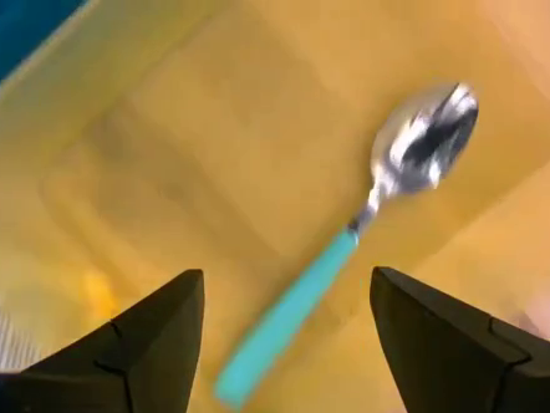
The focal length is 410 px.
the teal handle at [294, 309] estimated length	0.11 m
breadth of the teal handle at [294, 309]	0.02 m
